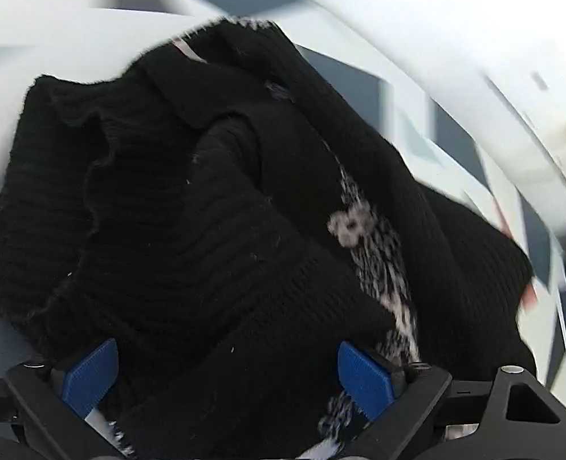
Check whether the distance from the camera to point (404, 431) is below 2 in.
no
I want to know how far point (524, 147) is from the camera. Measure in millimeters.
That's 458 mm.
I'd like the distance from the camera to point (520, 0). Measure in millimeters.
I'd say 324 mm.
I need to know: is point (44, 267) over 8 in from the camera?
no
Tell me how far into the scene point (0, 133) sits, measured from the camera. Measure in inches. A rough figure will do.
Approximately 6 in.
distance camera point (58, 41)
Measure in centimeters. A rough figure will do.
It's 19 cm away.
